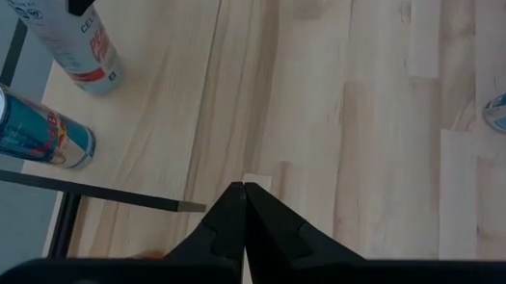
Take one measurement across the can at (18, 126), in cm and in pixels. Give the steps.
Actual size: about 4.9 cm
Edges: (12, 156), (25, 99)
Size in pixels = sqrt((25 - 12)^2 + (156 - 99)^2) = 58 px
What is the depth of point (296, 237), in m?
0.07
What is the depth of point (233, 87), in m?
0.51
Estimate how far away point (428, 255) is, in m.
0.42
